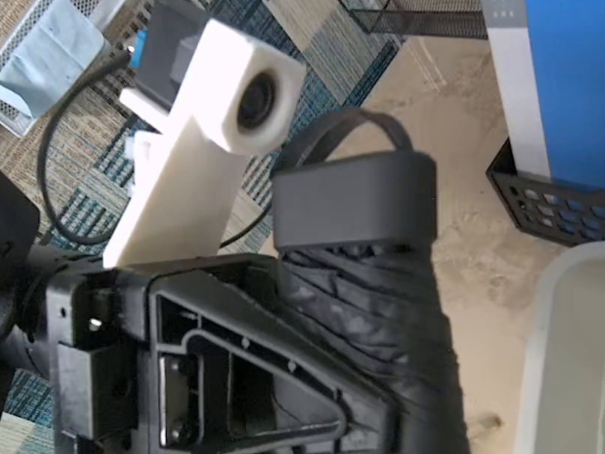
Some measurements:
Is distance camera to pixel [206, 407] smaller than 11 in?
yes

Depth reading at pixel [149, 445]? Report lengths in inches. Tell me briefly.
The camera is 5.7 in from pixel [149, 445].

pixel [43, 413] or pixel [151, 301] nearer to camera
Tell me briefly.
Pixel [151, 301] is nearer.

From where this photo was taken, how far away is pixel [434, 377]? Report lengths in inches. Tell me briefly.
5.4 in.

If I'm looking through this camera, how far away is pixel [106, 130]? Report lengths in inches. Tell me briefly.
27.8 in.

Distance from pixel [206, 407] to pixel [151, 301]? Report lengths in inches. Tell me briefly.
Looks like 1.4 in.

